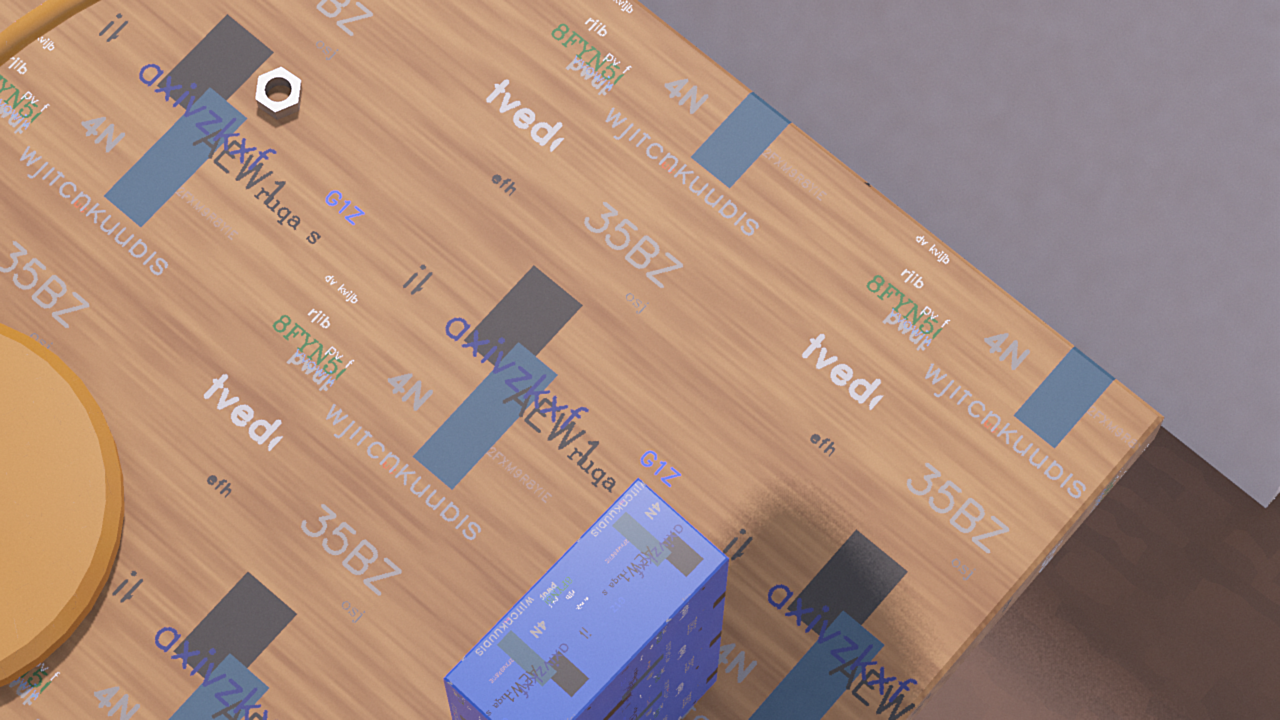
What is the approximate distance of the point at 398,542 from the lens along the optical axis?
1.263 m

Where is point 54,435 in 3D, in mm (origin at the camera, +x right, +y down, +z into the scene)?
(-214, 28, 1257)

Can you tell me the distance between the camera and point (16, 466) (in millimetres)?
1253

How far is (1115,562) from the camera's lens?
7.121 ft

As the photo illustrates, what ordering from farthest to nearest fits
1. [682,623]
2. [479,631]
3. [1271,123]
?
[1271,123], [479,631], [682,623]

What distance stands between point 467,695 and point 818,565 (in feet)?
0.736

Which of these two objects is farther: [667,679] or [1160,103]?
[1160,103]

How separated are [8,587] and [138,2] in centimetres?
24.2

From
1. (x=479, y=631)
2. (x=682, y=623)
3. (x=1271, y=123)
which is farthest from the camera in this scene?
(x=1271, y=123)

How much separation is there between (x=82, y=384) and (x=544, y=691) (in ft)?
0.914

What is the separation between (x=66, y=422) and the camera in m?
1.258

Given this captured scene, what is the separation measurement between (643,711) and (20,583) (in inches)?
9.44

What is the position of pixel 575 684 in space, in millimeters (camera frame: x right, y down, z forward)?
(-20, 101, 1074)

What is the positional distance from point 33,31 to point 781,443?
42.2cm

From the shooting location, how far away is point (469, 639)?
4.104 ft

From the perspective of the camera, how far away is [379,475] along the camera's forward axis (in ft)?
4.170

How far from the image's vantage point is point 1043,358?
1.286 m

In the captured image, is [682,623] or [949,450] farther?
[949,450]

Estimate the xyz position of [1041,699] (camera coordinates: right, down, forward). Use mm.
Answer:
(250, 212, 2142)

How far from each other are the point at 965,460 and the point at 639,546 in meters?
0.222

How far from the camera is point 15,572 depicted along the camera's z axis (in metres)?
1.240

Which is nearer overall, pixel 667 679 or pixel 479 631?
pixel 667 679

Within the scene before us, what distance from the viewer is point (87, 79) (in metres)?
1.322
